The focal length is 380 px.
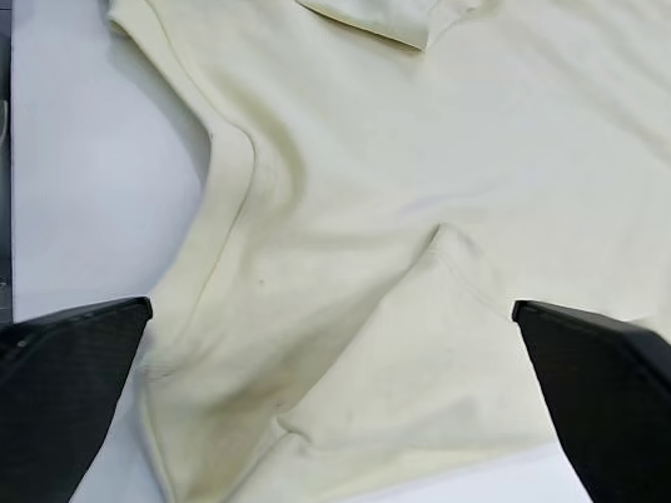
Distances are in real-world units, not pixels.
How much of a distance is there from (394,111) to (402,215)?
58mm

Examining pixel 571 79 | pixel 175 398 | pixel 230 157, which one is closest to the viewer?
pixel 175 398

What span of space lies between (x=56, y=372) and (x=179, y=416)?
59 millimetres

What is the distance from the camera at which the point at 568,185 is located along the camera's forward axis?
0.220 metres

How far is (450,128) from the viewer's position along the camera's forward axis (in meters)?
0.206

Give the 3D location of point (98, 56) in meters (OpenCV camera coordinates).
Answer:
(-0.099, -0.081, 0.166)

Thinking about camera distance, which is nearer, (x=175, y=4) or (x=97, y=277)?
(x=97, y=277)

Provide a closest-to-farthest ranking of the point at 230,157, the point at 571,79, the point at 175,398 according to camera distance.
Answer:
1. the point at 175,398
2. the point at 230,157
3. the point at 571,79

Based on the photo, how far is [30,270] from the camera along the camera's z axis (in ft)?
0.419

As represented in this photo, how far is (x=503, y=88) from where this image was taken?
23.4 cm

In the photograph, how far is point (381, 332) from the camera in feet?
0.463

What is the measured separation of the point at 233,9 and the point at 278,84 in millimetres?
45

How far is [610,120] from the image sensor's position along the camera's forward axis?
0.256 m

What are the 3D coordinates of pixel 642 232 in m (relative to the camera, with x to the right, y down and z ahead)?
(0.181, -0.011, 0.225)

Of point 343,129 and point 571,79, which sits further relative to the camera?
point 571,79

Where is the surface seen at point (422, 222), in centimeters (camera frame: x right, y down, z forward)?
(4.0, -1.3, 17.7)

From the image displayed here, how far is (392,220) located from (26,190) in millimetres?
141

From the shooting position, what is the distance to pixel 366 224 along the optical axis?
0.167 metres

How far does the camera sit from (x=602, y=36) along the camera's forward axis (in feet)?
0.953

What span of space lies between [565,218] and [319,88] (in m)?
0.146

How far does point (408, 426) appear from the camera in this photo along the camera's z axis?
0.443 ft

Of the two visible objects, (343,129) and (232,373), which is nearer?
(232,373)

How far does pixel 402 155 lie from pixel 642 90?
217 millimetres
